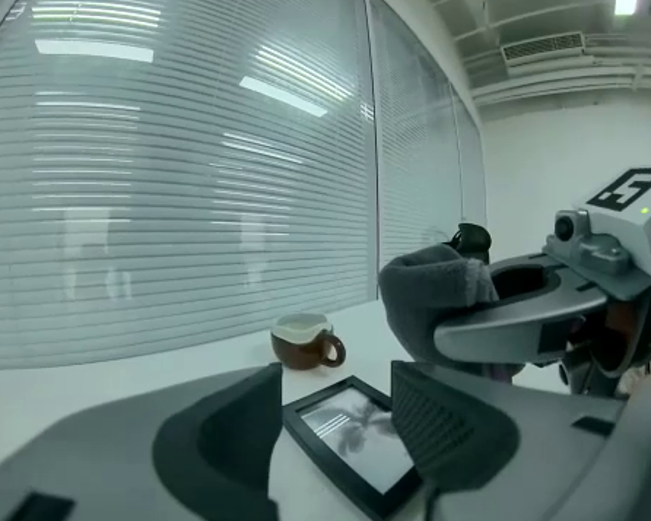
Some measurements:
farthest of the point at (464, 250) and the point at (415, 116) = The point at (464, 250)
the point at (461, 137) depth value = 1.37 meters
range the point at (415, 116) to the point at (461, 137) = 0.83 meters
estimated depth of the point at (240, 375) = 0.08 meters
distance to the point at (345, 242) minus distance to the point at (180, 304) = 0.28 meters
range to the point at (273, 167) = 0.48 meters
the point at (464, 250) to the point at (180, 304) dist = 1.24 meters
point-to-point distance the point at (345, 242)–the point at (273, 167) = 0.30 meters
